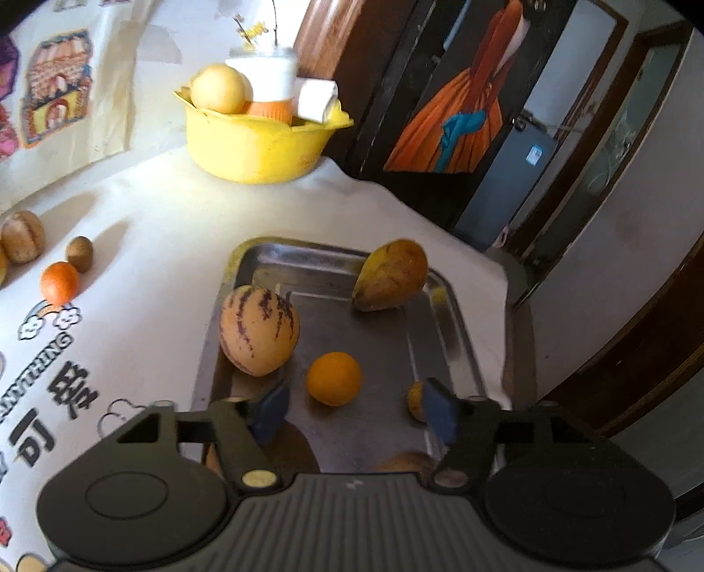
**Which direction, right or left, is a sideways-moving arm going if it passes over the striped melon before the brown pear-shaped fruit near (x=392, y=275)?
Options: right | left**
right

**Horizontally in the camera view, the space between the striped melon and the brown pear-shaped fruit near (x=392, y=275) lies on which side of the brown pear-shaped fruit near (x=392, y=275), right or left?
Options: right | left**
left

